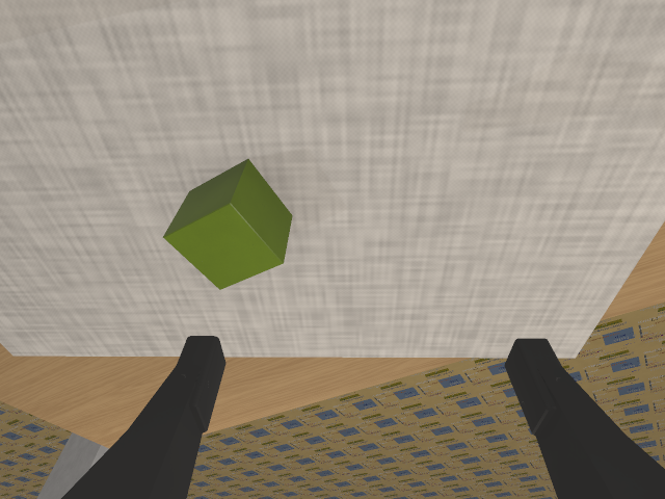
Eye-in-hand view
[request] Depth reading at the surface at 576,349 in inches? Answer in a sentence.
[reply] The surface at 576,349 appears at a camera distance of 14.7 in.
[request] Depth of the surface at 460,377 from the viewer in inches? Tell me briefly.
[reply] The surface at 460,377 sits 72.3 in from the camera.
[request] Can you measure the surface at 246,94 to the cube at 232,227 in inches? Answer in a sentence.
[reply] The straight-line distance between the surface at 246,94 and the cube at 232,227 is 3.0 in.
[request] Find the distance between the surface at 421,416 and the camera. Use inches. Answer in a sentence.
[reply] The surface at 421,416 has a depth from the camera of 82.7 in.
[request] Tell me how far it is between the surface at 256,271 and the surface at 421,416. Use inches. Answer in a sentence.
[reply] Measured in 3D, the distance from the surface at 256,271 to the surface at 421,416 is 83.8 in.
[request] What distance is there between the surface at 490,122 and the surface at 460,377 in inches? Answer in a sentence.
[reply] The surface at 460,377 lies at a distance from the surface at 490,122 of about 71.8 in.
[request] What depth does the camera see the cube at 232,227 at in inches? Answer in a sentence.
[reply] The camera's distance to the cube at 232,227 comes out to 8.7 in.
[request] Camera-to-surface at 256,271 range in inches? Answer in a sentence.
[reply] The distance from the camera to the surface at 256,271 is 9.6 in.
